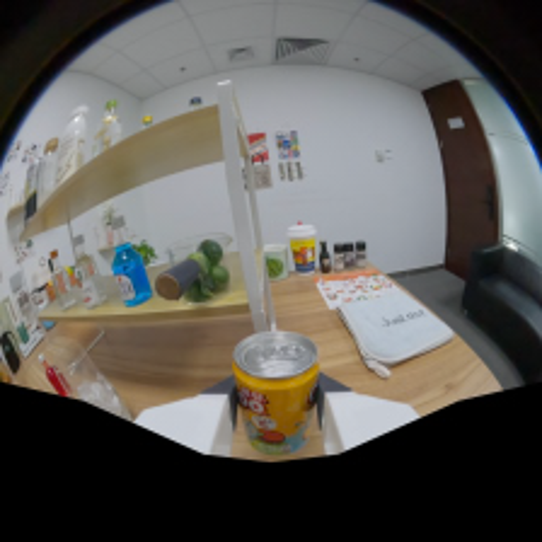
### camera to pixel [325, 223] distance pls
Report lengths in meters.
That's 1.963 meters.

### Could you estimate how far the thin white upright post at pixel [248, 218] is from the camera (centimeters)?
Estimated at 15.1 centimeters.

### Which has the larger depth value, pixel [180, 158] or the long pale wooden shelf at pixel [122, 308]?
Pixel [180, 158] is further away.

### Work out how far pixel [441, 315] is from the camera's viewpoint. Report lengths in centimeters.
Its depth is about 132.1 centimeters.

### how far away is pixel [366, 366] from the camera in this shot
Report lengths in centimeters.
The depth is 27.0 centimeters.

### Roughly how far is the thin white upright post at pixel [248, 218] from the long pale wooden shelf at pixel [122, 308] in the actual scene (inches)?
Estimated: 7.0 inches.

